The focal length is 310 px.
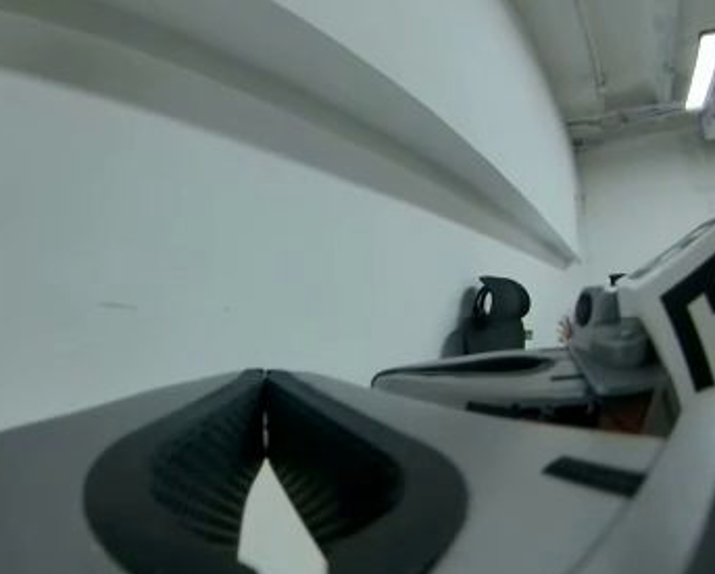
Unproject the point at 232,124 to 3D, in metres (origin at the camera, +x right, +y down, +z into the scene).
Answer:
(-0.199, -0.267, 0.441)

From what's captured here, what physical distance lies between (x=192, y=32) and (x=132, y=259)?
379mm

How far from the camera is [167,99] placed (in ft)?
1.151

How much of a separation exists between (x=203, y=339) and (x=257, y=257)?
0.528 ft

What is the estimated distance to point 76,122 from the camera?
0.852ft

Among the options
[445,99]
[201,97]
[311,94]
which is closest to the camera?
[201,97]

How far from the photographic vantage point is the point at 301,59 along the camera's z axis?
444 millimetres

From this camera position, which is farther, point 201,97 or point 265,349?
point 265,349

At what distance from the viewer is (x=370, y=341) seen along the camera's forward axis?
77.7cm

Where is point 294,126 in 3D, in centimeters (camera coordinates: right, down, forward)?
(-11.0, -30.7, 54.2)

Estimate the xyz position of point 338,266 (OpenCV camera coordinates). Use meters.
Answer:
(-0.038, -0.043, 0.666)

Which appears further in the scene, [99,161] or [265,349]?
[265,349]

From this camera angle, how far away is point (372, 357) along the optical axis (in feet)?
2.590

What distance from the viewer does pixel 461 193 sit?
1.145m

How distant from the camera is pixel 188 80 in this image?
369 mm

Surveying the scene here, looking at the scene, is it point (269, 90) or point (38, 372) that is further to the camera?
point (269, 90)

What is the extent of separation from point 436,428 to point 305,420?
3.7 centimetres

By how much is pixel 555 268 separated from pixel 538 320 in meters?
0.846

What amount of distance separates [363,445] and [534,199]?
1.625 meters

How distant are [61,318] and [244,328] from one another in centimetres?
28.1

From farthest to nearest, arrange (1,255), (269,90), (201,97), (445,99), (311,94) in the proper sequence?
(445,99) → (311,94) → (269,90) → (201,97) → (1,255)

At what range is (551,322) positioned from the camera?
295.2 centimetres

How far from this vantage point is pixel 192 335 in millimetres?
437
